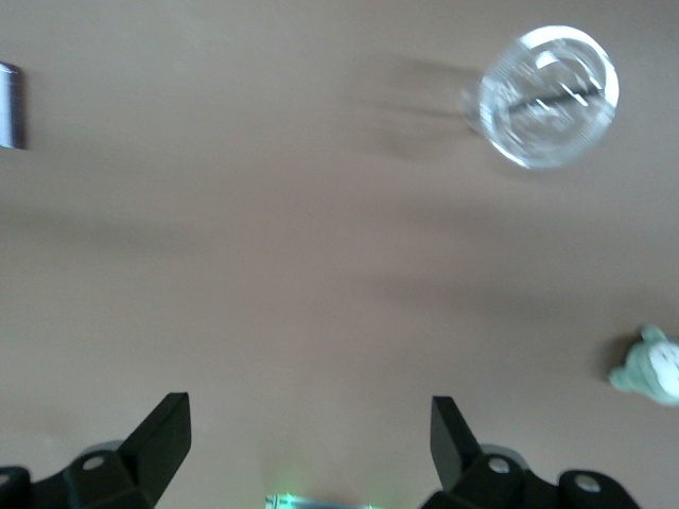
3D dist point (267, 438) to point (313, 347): 6.9 in
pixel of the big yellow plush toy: Not in frame
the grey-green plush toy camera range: 19.5 in
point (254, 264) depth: 20.0 in
